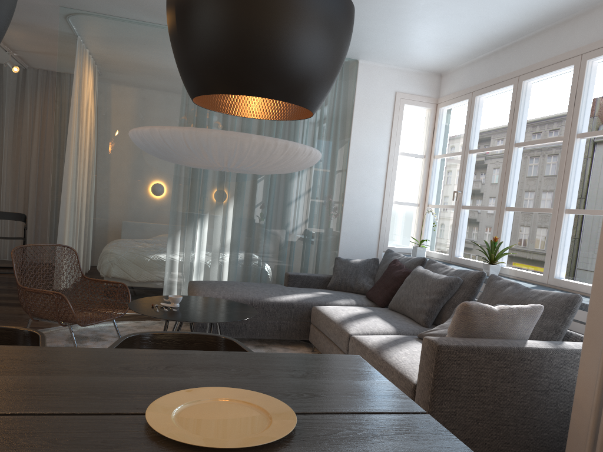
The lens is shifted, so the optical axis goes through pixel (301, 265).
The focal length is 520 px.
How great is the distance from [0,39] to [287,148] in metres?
2.54

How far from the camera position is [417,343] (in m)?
3.24

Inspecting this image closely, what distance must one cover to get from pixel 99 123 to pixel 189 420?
435 centimetres

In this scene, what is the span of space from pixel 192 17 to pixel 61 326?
398cm

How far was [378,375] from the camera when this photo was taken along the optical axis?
5.65ft

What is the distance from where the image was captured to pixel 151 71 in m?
4.93

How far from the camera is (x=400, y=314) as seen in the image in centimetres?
416

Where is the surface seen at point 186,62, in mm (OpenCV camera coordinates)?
(-234, -414, 1064)

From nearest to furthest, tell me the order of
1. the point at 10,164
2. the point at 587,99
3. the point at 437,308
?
the point at 437,308 → the point at 10,164 → the point at 587,99

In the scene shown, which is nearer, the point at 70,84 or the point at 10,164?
the point at 70,84

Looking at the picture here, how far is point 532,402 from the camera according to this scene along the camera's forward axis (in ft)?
8.32

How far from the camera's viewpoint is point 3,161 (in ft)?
24.0

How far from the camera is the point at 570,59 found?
377 cm

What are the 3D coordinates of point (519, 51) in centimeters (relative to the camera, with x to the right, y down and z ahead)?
(183, -179, 436)

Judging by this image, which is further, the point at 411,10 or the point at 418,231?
the point at 418,231

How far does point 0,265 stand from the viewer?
728 cm

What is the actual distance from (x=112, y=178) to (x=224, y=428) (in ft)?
14.0

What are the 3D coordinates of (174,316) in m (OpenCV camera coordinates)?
(-0.77, 0.31, 3.16)

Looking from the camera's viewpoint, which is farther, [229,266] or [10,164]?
[10,164]

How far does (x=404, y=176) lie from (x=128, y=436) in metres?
32.9

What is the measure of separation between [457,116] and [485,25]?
1082 inches

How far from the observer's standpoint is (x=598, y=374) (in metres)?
2.14

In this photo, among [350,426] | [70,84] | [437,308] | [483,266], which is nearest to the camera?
[350,426]
